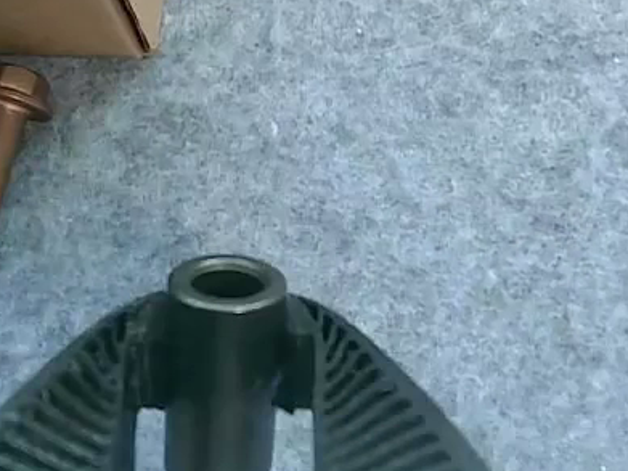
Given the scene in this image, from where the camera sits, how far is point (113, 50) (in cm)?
17.9

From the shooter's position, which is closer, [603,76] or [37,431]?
[37,431]

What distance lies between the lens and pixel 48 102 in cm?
17.6

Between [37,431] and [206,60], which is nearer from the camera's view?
[37,431]

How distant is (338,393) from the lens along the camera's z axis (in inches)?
4.00

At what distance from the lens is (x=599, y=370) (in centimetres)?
16.4

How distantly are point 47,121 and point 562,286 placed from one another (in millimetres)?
128

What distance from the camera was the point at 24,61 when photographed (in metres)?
0.182

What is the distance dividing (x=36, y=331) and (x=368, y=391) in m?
0.096

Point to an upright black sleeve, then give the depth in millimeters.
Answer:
[222, 362], 112 millimeters

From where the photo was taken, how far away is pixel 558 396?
0.163m

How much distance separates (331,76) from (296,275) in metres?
0.051

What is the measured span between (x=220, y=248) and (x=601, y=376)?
0.088 m

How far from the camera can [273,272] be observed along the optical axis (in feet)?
0.398

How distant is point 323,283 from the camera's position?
16.9cm

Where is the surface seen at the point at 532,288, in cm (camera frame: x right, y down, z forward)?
(4.9, 1.2, 16.8)

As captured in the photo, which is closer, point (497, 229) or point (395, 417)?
point (395, 417)

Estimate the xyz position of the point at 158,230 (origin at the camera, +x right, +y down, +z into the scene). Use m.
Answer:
(-0.037, -0.001, 0.172)
